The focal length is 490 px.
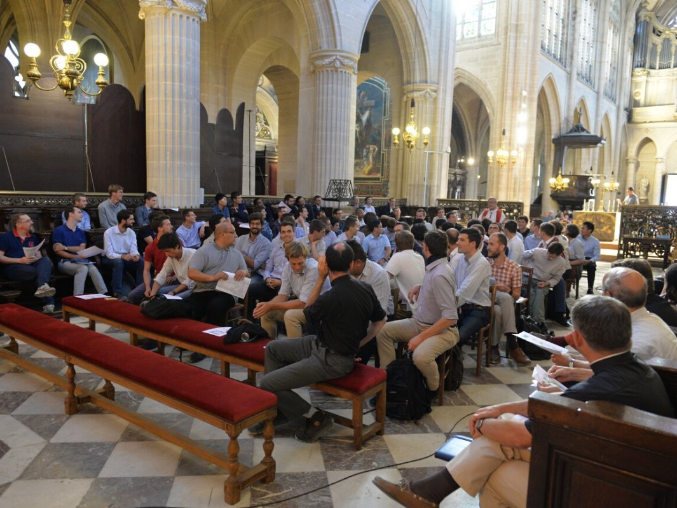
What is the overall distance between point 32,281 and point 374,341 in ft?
14.5

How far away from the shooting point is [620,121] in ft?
104

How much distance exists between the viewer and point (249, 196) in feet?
36.4

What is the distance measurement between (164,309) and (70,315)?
2.42m

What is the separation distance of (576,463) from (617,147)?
35125mm

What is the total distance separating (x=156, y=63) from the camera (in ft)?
26.0

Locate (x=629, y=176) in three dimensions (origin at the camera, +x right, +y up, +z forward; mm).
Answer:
(19313, 5149, 32803)

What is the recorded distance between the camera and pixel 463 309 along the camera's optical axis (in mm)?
4524

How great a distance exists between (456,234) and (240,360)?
3.06 meters

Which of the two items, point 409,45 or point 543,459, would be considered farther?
point 409,45

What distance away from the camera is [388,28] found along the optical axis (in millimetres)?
16089

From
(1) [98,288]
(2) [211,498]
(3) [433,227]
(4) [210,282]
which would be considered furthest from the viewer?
(3) [433,227]

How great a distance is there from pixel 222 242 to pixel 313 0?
8693 mm

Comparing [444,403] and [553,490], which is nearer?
[553,490]

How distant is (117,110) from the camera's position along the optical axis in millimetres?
10616

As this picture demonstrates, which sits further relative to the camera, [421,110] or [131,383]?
[421,110]

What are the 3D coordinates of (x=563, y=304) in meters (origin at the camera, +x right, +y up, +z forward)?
(3.06, -0.68, 6.70)

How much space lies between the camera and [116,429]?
326 centimetres

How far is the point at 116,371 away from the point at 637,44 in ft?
127

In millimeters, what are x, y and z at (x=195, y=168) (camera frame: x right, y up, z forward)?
(-2543, 1524, 8591)

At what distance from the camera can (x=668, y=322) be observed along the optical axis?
335cm

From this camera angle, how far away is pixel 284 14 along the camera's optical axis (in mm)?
13897

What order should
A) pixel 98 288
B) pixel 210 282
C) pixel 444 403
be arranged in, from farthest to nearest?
pixel 98 288, pixel 210 282, pixel 444 403
